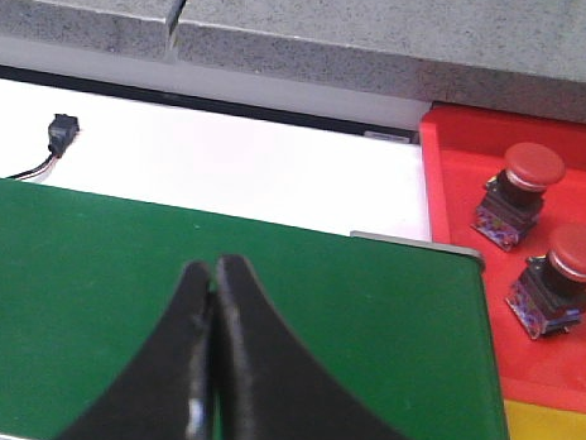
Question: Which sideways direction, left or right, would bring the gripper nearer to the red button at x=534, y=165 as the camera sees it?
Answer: right

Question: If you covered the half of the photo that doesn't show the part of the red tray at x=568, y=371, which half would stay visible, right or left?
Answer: right

